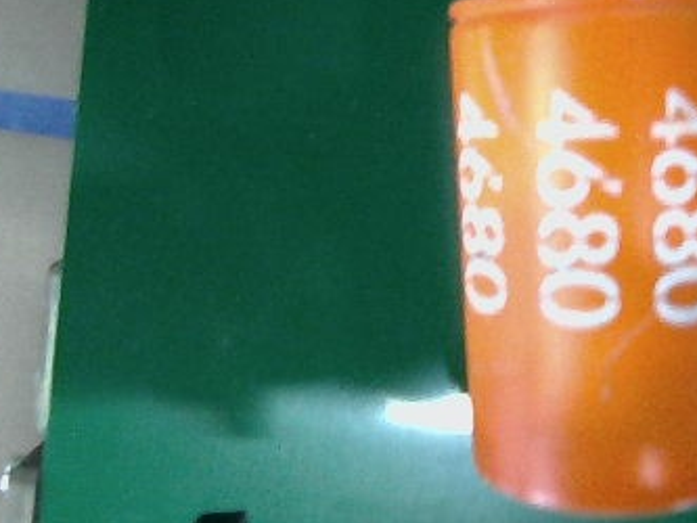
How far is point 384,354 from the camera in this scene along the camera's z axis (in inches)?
7.30

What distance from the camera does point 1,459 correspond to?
10.78 inches

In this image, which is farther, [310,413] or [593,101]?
[310,413]

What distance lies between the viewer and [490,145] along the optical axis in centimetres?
13.8

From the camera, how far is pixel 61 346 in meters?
0.188

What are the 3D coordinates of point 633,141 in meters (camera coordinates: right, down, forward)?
(0.039, -0.016, 0.128)

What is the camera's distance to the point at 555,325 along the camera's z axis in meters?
0.136

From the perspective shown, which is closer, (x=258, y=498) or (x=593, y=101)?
(x=593, y=101)

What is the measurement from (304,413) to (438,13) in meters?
0.079

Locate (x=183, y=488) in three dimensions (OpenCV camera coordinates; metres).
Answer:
(-0.030, 0.042, 0.193)

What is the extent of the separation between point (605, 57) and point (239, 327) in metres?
0.090

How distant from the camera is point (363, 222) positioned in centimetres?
18.1

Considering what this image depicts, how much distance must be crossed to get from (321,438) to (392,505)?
0.75 inches

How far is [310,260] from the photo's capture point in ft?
0.599

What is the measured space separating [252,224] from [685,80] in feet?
0.280

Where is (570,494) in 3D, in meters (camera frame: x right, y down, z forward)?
(0.032, 0.033, 0.139)

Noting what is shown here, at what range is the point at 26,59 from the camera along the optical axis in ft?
0.827

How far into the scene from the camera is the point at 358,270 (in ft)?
0.599

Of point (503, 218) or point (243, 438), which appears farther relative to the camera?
point (243, 438)

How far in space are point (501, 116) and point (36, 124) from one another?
0.513ft

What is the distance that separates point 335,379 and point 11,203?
0.382ft
